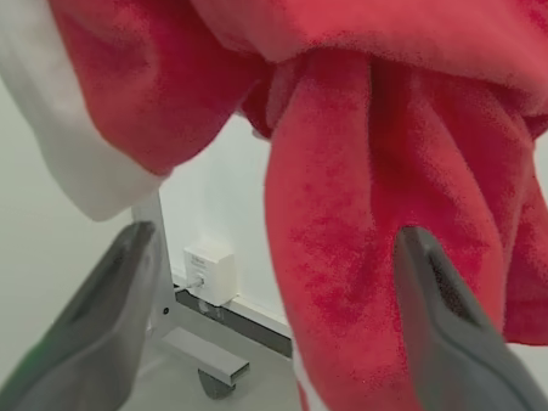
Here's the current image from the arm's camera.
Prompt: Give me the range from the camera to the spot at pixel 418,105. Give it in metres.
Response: 0.108 metres

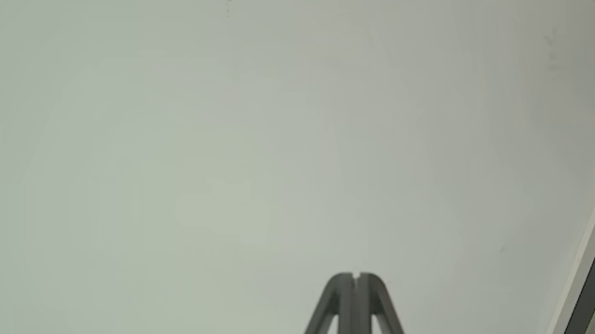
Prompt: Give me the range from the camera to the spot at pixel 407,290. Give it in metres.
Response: 0.710 metres

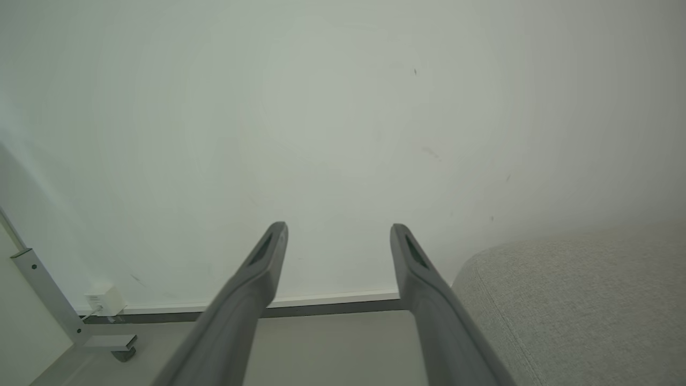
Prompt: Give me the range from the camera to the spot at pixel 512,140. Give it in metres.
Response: 0.533 metres

